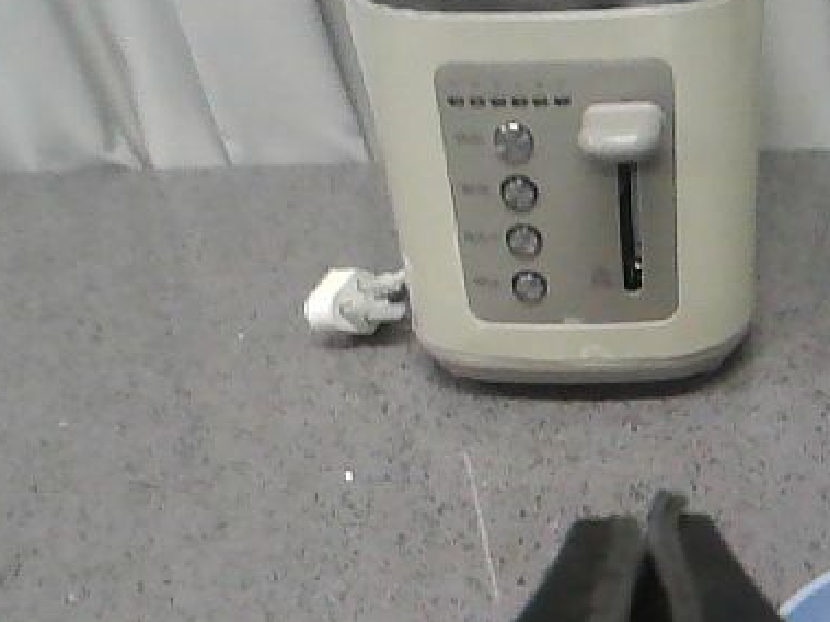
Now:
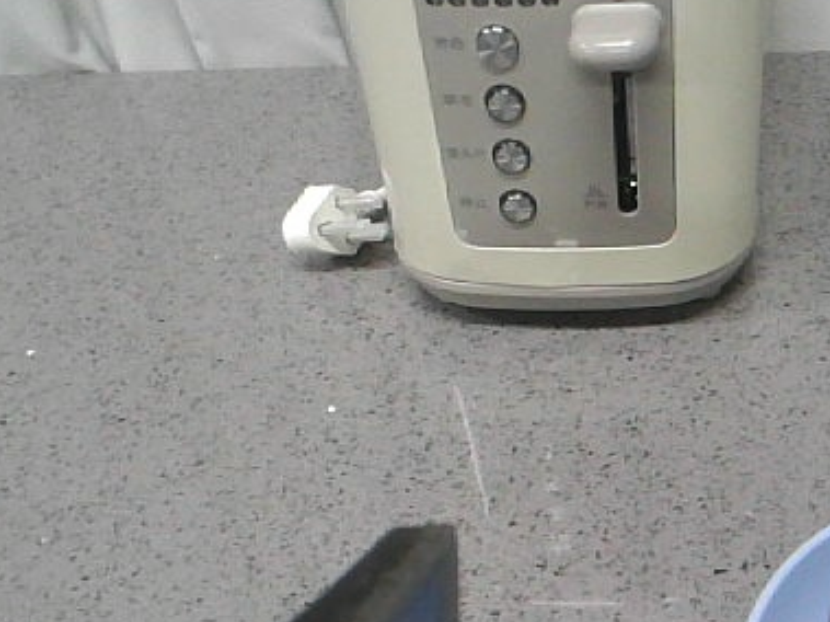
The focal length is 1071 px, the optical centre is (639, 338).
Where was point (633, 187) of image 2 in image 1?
[638, 269]
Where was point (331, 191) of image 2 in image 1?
[353, 274]
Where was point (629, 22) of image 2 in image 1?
[634, 120]
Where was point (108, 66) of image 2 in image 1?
[141, 163]
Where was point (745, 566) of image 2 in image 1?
out of view
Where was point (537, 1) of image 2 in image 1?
[550, 101]
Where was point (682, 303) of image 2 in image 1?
[684, 377]
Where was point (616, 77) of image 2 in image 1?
[622, 170]
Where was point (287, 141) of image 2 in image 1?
[310, 230]
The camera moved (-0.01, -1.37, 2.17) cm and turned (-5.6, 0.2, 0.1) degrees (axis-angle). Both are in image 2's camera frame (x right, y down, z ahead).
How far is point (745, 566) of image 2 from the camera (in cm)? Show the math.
In image 1: out of view, so can't triangulate
Depth by eye ≈ 34.3 cm
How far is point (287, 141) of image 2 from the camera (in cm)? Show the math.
In image 1: (310, 230)
Lens distortion: small
With the camera's turn undone = (310, 230) rotated by (5.6, -0.2, -0.1) degrees = (301, 123)
Disparity in y = 123 - 141 = -18 px
Pixels from centre = 123 - 338 = -215 px
Depth = (focal length · move down - pixels from centre · move ahead) / disparity = (1071 · (-1.37) - (-215) · 2.17) / (-18) = (-1467.27 - (-466.55)) / (-18) = -1000.72 / (-18) = 55.6 cm
